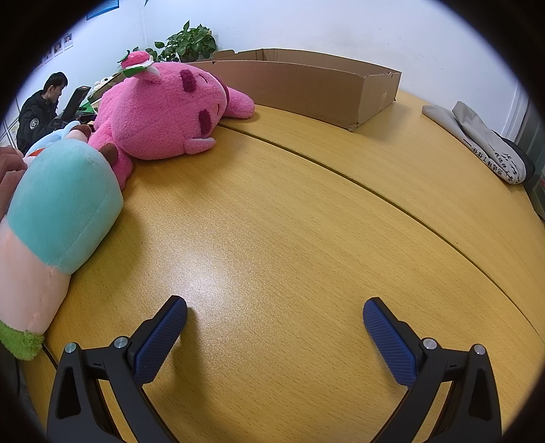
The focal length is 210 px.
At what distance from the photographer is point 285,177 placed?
0.607 feet

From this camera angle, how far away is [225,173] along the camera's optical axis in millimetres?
191

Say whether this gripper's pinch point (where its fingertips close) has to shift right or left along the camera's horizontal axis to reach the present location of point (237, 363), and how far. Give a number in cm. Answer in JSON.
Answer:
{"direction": "left", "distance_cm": 2.1}

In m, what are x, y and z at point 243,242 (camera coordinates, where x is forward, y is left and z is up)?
(0.145, 0.021, -0.005)

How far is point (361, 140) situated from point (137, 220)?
268 millimetres

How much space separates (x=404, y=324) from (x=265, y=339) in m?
0.072

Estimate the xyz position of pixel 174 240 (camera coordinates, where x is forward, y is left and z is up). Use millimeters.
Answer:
(146, 75, -4)

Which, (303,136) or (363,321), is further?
(303,136)

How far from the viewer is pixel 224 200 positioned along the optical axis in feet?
0.556

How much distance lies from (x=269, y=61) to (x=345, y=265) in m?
0.275

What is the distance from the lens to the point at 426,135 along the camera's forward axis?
280 millimetres

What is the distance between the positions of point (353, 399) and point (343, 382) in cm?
1.3

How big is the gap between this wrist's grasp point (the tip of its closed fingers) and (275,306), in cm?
1.3

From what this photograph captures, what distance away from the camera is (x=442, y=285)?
119 millimetres

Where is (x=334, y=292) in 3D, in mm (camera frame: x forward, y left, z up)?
(122, -37, -35)

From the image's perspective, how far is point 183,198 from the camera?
0.172 meters

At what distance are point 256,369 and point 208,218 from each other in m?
0.112

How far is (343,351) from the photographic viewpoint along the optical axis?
10.0cm

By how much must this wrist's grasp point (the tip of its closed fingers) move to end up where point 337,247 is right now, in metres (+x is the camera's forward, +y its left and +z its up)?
(0.012, -0.042, 0.028)

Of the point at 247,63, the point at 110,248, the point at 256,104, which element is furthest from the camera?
the point at 256,104

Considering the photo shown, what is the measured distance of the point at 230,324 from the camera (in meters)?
0.111

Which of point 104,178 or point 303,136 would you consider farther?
point 303,136

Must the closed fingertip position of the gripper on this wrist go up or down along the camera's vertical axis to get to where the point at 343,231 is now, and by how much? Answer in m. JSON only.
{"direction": "up", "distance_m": 0.040}

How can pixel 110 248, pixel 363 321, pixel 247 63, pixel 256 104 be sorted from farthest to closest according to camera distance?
pixel 256 104 → pixel 247 63 → pixel 110 248 → pixel 363 321

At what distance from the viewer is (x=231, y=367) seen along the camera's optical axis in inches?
3.78

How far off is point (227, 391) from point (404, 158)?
0.291 m
